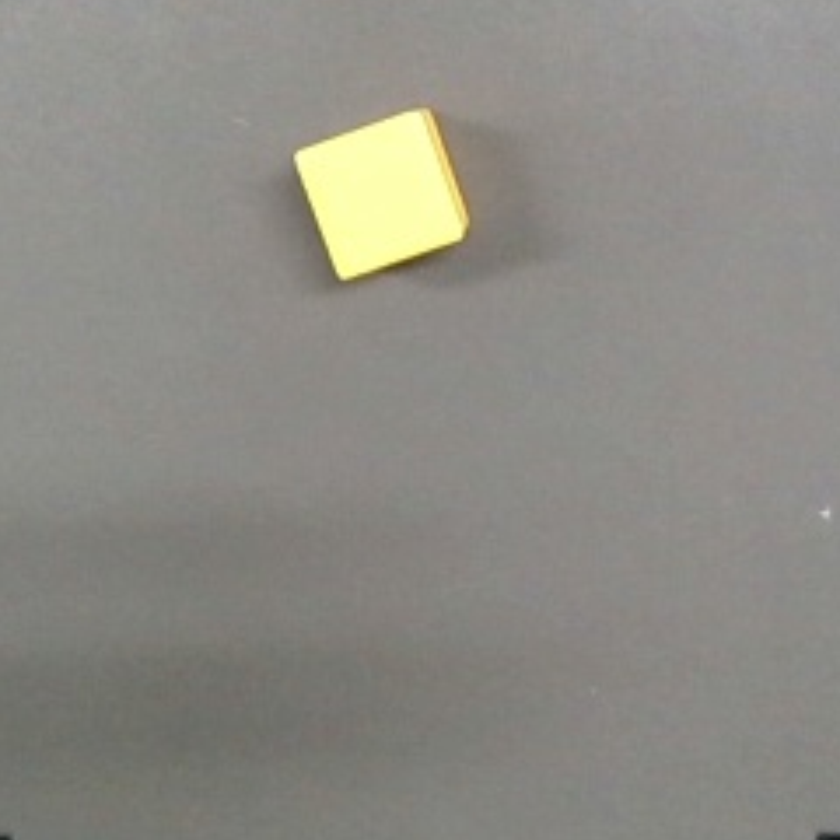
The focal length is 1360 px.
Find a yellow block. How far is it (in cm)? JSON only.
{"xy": [379, 180], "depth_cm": 49.5}
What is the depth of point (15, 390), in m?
0.565
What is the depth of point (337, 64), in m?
0.533
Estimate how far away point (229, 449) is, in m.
0.568
